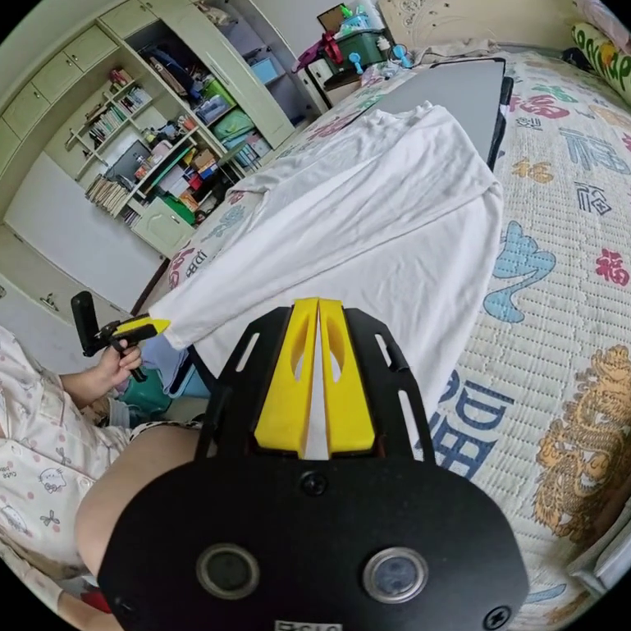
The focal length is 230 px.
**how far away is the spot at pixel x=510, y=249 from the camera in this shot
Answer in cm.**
28.8 centimetres.

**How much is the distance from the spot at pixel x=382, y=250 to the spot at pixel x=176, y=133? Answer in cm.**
372.2 centimetres.

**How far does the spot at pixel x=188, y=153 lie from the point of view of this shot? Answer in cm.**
255.3 centimetres.

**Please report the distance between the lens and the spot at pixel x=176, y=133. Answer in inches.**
91.0 inches.

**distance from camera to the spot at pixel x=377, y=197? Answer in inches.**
18.4 inches.

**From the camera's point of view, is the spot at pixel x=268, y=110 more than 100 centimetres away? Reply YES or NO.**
YES.

